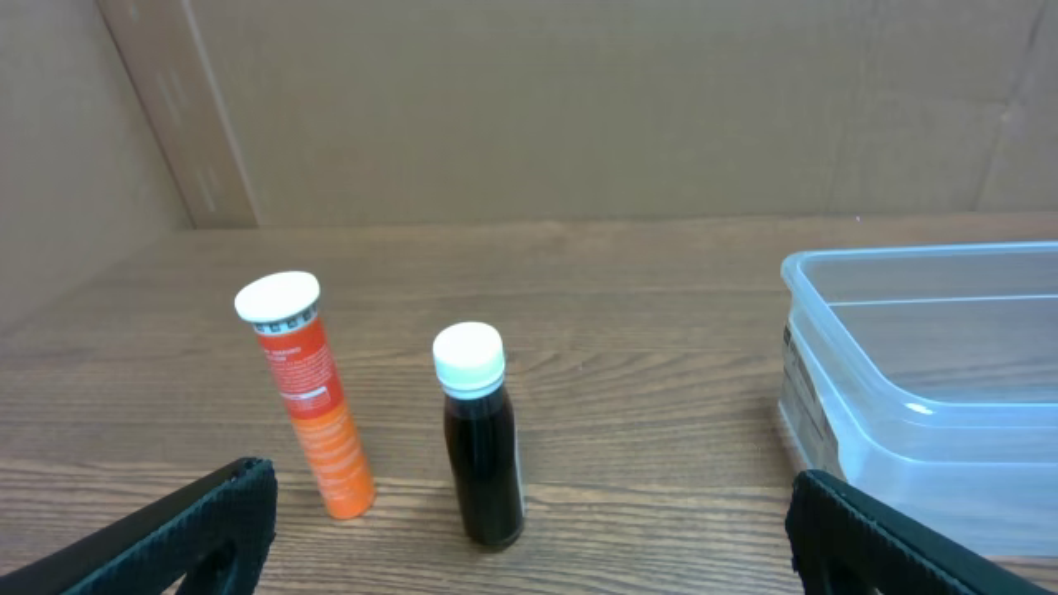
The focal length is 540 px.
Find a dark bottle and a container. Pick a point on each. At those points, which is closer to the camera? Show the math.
Dark bottle: at (468, 344), depth ≈ 22.8 cm
Container: at (946, 418), depth ≈ 19.6 cm
Compare the depths: 19.6 < 22.8
Closer: container
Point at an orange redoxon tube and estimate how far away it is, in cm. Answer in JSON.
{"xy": [276, 299], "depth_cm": 22.3}
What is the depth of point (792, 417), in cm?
31.2
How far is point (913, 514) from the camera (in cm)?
22.7
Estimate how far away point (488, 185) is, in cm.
61.4
